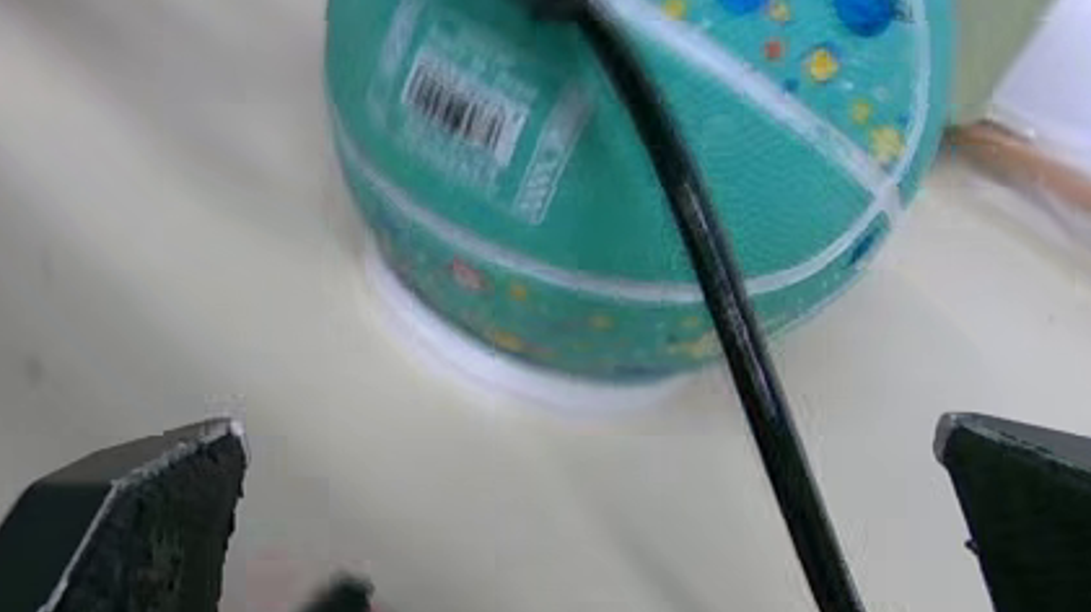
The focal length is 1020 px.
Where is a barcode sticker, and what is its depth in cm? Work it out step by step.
Position in the image: (447, 97)
Edges: (407, 77), (518, 140)
Apparent size = √((518 - 407)² + (140 - 77)²) = 128 px
Real size ≈ 3.0 cm
Depth = focal length × real size / apparent size = 1020 × 3.0 / 128 = 23.9 cm
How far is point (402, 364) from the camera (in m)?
0.28
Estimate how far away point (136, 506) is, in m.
0.08
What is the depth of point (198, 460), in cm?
9.1
